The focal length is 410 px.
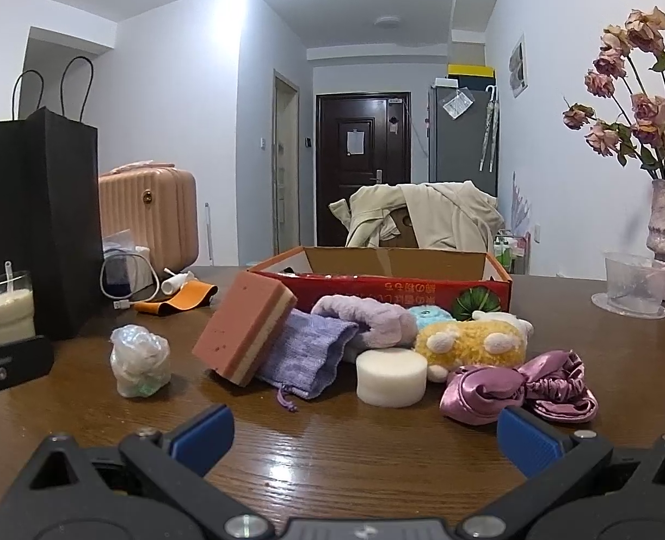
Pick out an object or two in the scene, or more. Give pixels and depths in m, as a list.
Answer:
- white foam puck [391, 377]: 0.306 m
- lilac headband [366, 317]: 0.355 m
- purple cloth pouch [312, 355]: 0.338 m
- yellow plush toy [469, 345]: 0.327 m
- pink satin scrunchie [518, 391]: 0.270 m
- brown sponge [244, 334]: 0.344 m

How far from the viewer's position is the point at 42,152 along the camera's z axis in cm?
42.0

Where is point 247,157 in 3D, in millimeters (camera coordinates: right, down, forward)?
(-688, -913, 3141)

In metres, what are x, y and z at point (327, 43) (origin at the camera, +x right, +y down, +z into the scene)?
(-0.108, -2.678, 4.248)

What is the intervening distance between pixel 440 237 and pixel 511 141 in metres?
1.622

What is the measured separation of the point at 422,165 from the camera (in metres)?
4.678

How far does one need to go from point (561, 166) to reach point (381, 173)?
11.288 feet

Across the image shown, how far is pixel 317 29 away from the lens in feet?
12.521

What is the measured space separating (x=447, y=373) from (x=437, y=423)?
0.060 metres

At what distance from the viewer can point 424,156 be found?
4657 mm

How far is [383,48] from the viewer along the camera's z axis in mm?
4217

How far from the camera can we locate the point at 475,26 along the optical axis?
3.112 meters

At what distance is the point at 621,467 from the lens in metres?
0.065

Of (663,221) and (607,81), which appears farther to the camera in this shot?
(607,81)

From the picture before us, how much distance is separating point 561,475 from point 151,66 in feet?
12.185

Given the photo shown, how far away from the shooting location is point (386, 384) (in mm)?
307

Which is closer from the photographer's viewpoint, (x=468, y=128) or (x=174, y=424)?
(x=174, y=424)

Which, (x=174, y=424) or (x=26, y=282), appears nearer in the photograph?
(x=174, y=424)
